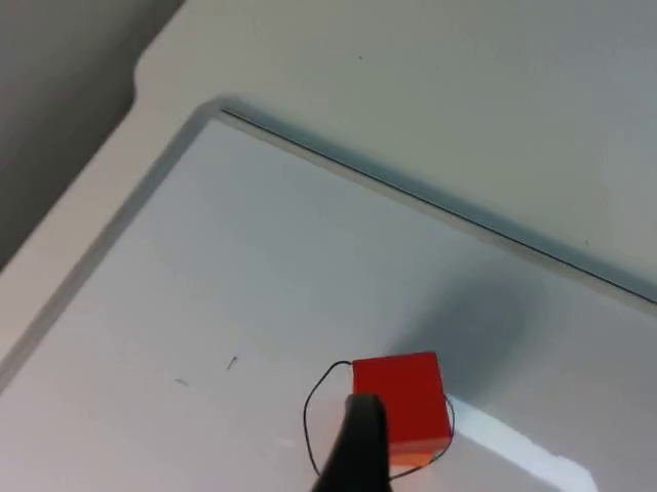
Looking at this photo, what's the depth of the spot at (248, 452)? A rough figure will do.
Approximately 443 mm.
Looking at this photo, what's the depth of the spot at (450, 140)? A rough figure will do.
Approximately 541 mm.
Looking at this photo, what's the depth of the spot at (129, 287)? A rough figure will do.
Approximately 498 mm.
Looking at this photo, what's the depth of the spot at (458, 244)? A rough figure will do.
Approximately 497 mm.
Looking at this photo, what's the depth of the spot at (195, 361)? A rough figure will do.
Approximately 471 mm.
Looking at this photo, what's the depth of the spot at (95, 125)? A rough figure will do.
Approximately 625 mm.
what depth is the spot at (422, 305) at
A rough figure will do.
478 mm.
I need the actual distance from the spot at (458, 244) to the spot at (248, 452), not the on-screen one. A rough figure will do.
It comes to 223 mm.
